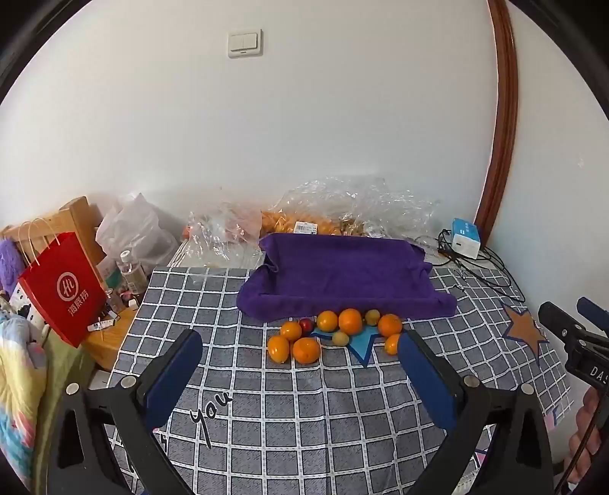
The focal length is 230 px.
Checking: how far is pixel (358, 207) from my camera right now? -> I'd say 0.602 m.
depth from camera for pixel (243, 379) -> Close to 0.287 m.
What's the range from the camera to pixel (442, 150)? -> Around 0.548 m.
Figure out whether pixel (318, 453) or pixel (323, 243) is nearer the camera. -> The closer one is pixel (318, 453).
